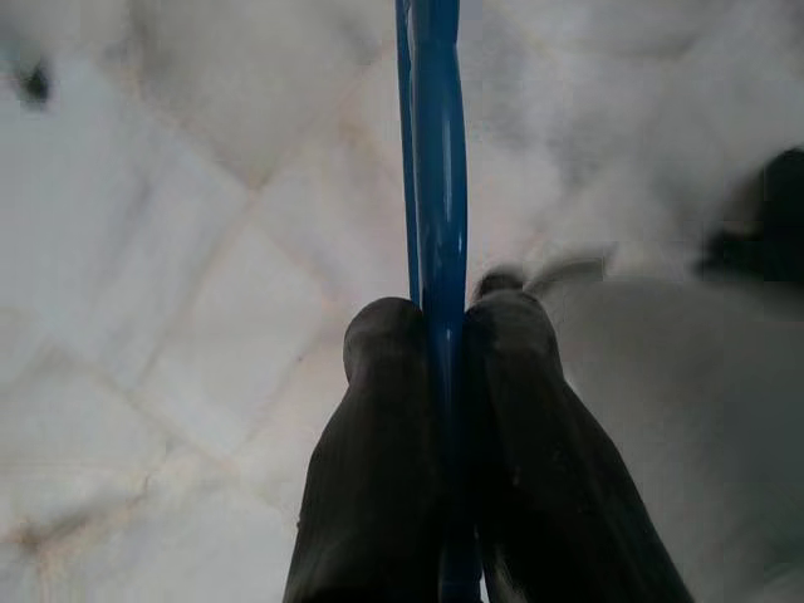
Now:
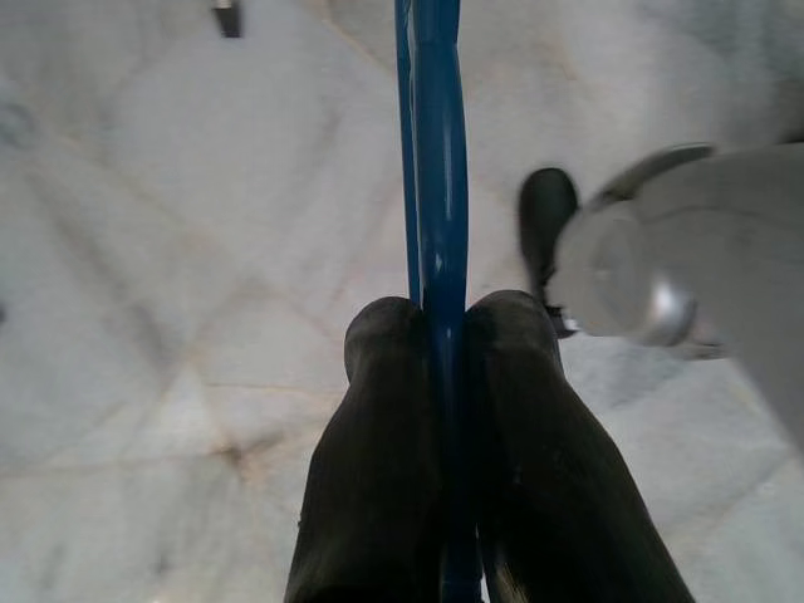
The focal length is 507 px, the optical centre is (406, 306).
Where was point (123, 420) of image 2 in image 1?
out of view
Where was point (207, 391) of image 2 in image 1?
[3, 470]
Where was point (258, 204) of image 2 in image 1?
[62, 275]
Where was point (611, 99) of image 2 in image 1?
hidden
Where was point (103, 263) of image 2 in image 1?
out of view
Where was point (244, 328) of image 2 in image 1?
[47, 402]
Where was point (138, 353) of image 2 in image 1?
out of view
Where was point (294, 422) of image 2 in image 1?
[100, 502]
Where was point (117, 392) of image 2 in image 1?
out of view
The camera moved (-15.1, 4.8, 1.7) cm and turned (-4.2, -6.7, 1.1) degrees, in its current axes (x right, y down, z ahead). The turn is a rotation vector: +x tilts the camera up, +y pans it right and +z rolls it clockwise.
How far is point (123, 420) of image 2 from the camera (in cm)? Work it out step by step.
In image 1: out of view, so can't triangulate
Estimated depth ≈ 66.3 cm
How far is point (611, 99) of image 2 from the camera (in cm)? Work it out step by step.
In image 1: hidden, so can't triangulate
Estimated depth ≈ 53.6 cm
